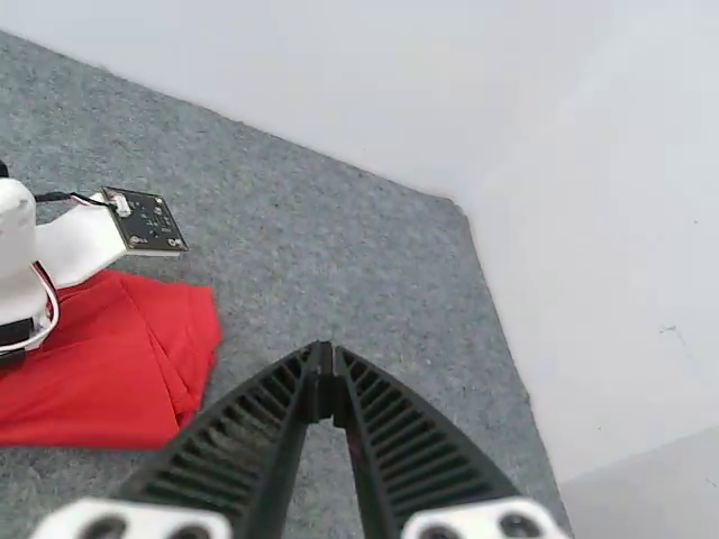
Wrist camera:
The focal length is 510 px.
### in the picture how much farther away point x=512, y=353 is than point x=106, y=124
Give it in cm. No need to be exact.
About 19 cm.

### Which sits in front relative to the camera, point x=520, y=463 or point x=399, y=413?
Closer: point x=399, y=413

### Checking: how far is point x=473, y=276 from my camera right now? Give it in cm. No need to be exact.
I'd say 70 cm.

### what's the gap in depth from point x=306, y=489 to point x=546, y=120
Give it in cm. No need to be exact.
It's 29 cm deeper.

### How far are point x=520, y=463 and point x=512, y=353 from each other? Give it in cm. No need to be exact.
That's roughly 17 cm.

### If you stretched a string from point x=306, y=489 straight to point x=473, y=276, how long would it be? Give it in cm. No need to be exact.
It comes to 40 cm.

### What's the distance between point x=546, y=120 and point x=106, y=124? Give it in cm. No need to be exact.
Straight line: 53 cm.

